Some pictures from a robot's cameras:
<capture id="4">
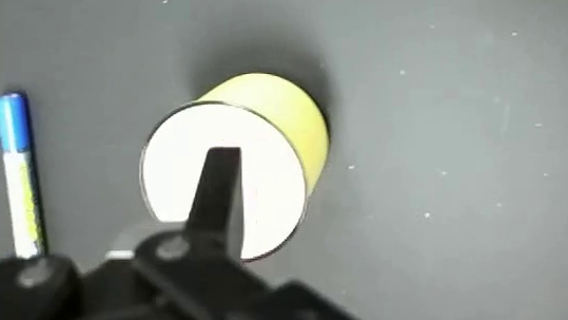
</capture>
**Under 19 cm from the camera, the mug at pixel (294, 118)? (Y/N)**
N

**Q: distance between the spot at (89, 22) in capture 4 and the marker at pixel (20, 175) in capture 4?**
Around 12.5 cm, point to point.

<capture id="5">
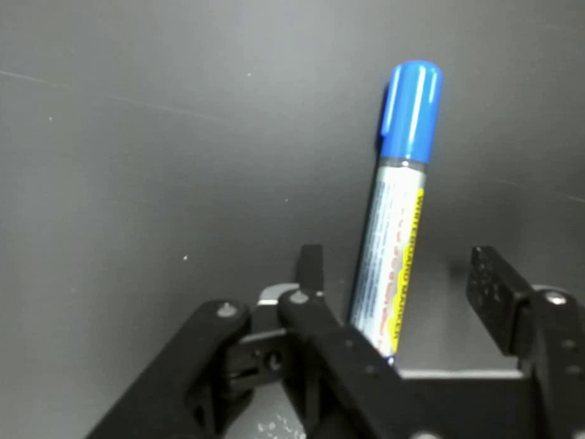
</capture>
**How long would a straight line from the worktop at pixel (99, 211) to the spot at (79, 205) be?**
They're about 0.7 cm apart.

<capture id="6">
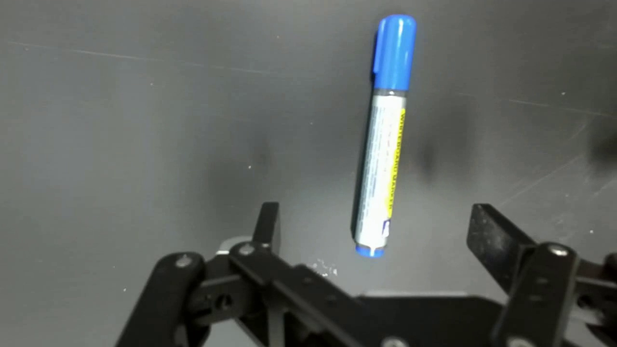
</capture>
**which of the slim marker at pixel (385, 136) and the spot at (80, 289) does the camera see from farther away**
The more distant is the spot at (80, 289).

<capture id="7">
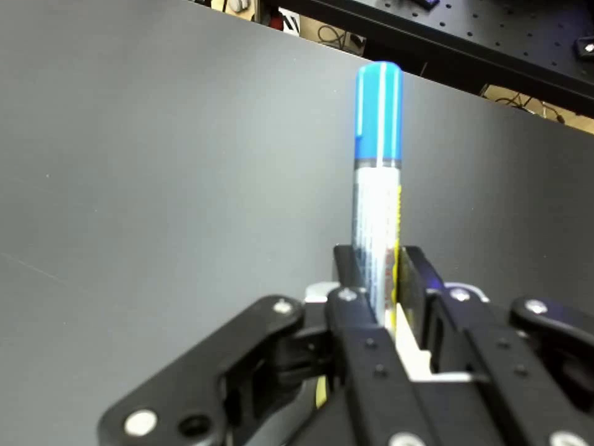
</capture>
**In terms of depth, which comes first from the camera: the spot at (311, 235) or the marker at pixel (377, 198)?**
The marker at pixel (377, 198) is closest.

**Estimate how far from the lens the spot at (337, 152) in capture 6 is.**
Estimated at 20.5 cm.

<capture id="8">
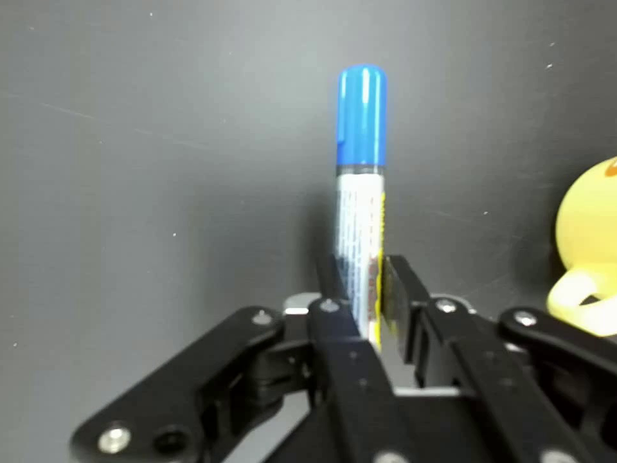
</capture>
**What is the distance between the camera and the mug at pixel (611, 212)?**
23.7 cm.

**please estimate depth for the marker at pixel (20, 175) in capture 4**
Around 55.6 cm.

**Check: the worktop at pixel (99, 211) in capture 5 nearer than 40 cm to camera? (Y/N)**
Y

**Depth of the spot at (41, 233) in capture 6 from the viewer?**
21.1 cm from the camera.

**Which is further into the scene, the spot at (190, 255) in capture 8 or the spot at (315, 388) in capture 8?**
Farther: the spot at (190, 255) in capture 8

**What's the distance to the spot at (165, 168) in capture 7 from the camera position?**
I'd estimate 37.5 cm.

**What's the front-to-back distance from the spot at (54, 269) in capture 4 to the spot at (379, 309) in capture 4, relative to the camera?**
Roughly 42.5 cm.

